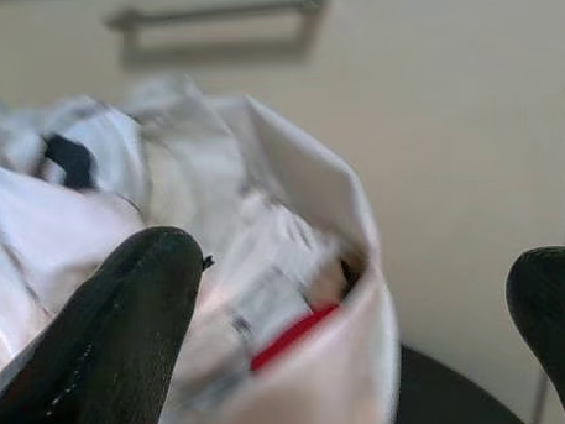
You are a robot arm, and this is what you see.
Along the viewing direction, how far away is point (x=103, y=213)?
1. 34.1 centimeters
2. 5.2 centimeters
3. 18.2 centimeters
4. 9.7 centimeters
1
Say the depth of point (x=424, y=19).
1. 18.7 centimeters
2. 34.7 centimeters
2
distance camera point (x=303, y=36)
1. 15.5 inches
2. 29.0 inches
1
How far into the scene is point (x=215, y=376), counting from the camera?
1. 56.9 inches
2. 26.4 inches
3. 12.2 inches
3
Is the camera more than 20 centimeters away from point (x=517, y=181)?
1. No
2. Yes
2
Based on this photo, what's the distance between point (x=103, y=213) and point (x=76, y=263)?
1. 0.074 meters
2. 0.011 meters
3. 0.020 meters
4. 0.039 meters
4
